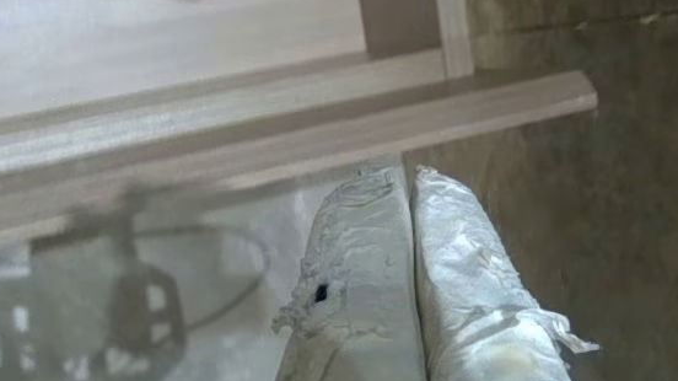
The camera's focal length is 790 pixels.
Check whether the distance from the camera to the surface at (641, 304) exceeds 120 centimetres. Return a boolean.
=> false
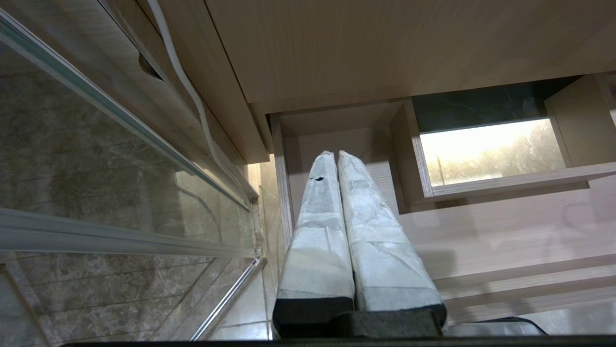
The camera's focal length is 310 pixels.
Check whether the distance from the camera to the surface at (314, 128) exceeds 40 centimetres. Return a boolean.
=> true
